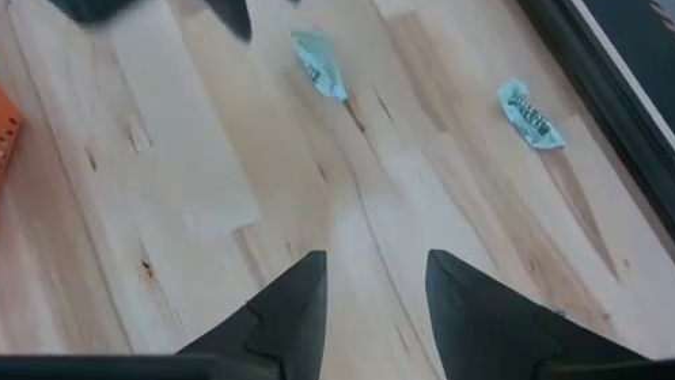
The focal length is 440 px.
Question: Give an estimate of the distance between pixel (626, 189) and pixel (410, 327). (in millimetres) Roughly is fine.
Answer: 168mm

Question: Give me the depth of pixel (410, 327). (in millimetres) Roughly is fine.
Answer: 256mm

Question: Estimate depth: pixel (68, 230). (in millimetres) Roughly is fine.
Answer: 259mm

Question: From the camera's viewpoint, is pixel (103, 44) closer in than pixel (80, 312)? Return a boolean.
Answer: false

